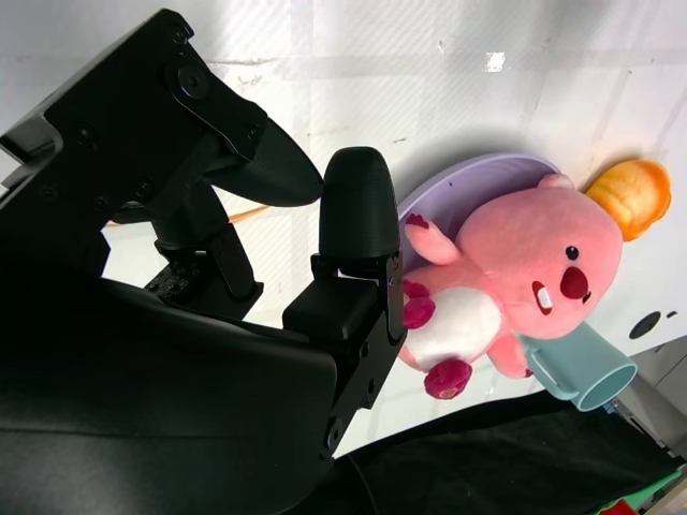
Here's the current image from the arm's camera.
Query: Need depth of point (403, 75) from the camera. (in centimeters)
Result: 26.0
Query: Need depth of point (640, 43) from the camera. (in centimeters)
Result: 31.4
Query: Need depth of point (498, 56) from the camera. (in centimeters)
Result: 27.7
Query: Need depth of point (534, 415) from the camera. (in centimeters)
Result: 92.9
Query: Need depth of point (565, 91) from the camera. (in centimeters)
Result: 31.5
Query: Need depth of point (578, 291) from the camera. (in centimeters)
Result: 28.4
